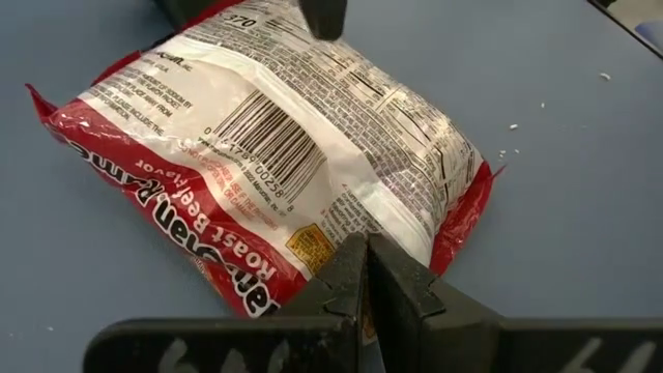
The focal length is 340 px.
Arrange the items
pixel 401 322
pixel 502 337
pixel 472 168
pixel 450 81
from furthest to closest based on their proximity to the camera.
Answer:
pixel 450 81
pixel 472 168
pixel 401 322
pixel 502 337

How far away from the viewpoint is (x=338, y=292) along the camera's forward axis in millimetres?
67

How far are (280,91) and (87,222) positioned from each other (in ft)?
0.24

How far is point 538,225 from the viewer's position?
0.438 ft

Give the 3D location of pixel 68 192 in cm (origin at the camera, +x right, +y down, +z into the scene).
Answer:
(-8.6, 0.1, 10.7)

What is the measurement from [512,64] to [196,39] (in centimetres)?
17.5

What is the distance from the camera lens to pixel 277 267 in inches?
3.45

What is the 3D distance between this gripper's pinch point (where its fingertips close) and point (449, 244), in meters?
0.03

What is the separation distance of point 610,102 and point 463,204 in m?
0.14

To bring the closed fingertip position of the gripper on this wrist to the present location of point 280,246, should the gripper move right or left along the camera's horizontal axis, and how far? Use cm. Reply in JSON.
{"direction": "left", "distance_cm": 2.5}

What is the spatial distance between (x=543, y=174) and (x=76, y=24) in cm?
22.1

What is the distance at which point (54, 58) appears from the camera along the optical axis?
137mm

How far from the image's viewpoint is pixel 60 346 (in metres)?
0.09

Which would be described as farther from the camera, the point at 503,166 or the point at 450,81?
the point at 450,81

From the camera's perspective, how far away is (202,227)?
87 mm

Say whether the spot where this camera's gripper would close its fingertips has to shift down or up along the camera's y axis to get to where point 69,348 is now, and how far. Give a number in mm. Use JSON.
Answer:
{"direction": "down", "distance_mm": 21}

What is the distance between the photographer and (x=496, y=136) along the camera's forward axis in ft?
0.52

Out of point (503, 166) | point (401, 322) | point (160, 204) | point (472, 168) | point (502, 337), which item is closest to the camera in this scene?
point (502, 337)

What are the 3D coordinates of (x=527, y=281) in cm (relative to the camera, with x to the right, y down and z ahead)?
(6.9, 3.3, 11.9)

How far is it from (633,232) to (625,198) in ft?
0.06

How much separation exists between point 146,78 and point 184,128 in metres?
0.02

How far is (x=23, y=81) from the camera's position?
0.13 metres

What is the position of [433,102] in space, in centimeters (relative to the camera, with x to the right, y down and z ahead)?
(4.8, -4.3, 16.4)

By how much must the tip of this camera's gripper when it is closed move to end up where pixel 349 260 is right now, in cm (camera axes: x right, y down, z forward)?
(-0.6, -0.1, -2.6)

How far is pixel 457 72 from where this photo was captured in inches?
7.15

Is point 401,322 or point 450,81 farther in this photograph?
point 450,81
